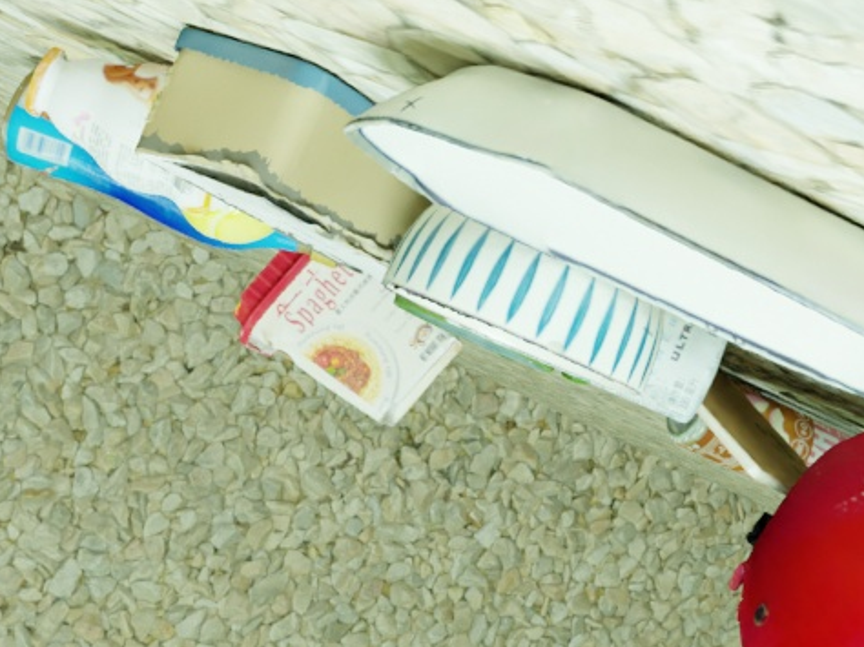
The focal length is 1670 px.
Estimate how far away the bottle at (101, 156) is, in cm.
103.4
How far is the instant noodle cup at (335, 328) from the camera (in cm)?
113.1
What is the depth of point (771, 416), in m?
1.105
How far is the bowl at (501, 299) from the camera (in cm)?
68.3
